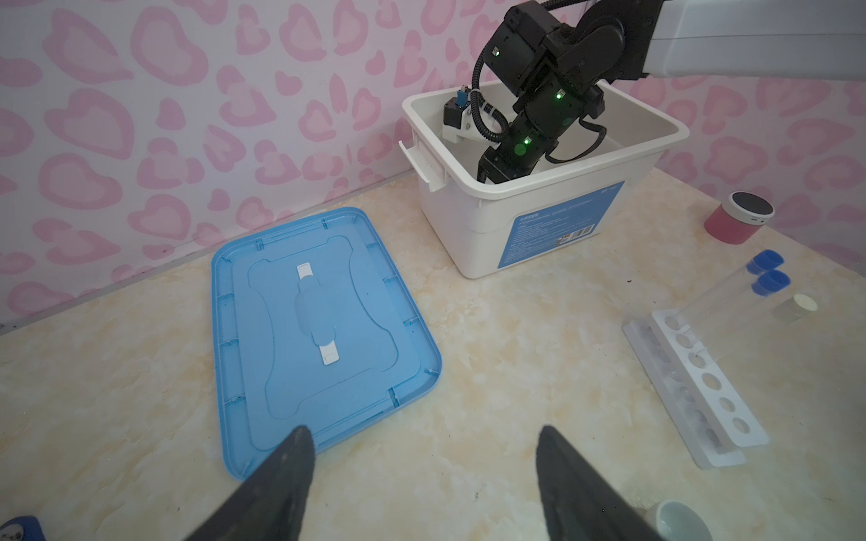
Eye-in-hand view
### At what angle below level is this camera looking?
About 50 degrees.

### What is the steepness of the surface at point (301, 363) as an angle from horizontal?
About 0 degrees.

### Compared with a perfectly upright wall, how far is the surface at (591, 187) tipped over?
About 5 degrees.

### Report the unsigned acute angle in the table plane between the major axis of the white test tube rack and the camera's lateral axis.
About 79 degrees.

